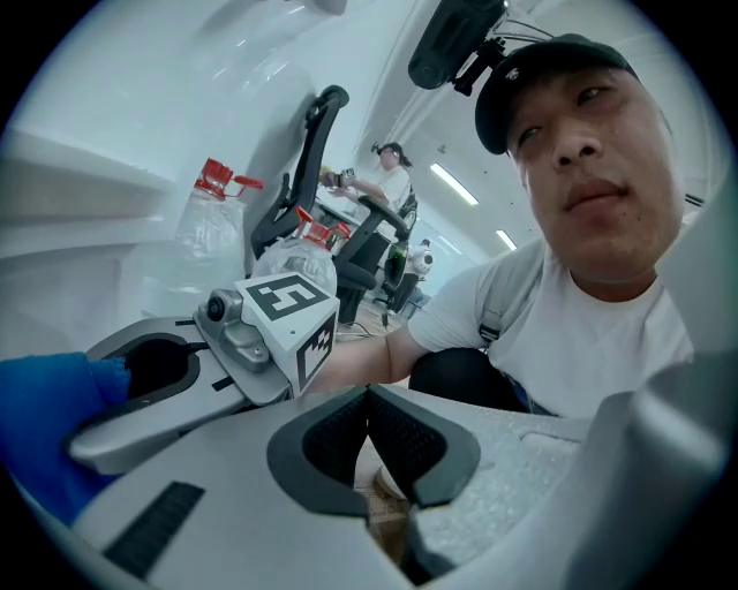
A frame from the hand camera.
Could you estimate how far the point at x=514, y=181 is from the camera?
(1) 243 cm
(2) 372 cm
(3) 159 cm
(1) 243 cm

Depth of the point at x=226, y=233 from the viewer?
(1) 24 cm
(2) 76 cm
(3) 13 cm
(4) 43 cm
(1) 24 cm

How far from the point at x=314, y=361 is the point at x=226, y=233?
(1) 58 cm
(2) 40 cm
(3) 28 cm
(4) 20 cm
(3) 28 cm

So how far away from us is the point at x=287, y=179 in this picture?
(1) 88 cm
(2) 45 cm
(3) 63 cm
(3) 63 cm

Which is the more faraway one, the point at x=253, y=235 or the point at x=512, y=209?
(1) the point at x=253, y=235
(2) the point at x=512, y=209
(2) the point at x=512, y=209

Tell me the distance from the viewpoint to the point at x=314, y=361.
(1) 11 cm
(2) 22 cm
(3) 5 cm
(1) 11 cm

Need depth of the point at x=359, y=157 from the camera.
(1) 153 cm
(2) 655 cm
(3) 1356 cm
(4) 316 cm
(4) 316 cm

